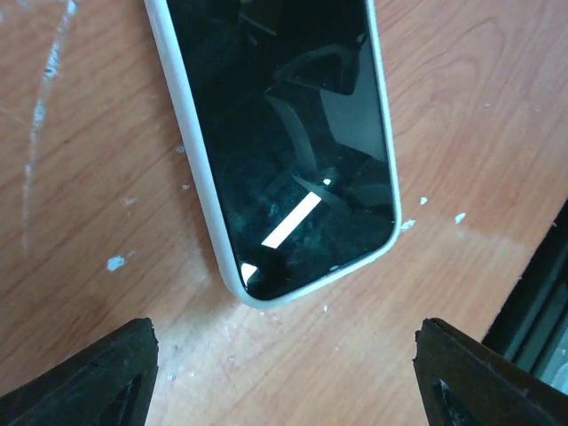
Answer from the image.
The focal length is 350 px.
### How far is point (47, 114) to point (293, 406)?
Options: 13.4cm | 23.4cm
13.4cm

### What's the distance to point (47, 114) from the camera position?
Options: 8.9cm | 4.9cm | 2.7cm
8.9cm

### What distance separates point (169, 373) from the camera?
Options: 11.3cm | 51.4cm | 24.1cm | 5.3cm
11.3cm

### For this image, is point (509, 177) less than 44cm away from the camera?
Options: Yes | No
Yes

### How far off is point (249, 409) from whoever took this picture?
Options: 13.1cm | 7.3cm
13.1cm

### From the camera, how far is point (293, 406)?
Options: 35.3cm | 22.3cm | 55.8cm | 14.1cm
14.1cm

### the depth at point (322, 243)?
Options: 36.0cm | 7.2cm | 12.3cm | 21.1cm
12.3cm

